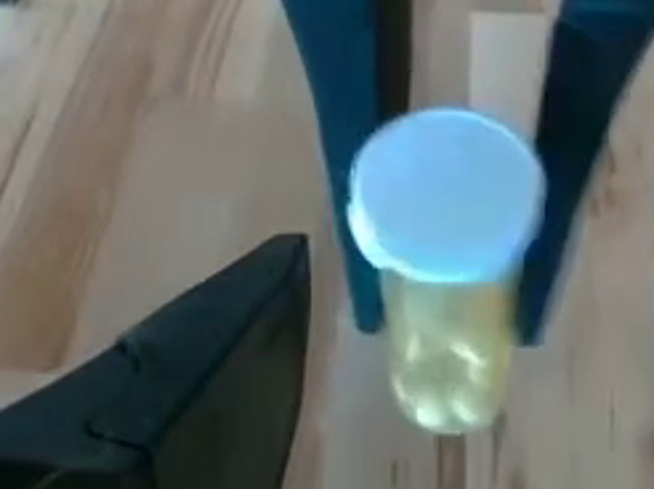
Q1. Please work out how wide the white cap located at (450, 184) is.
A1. 0.025 m

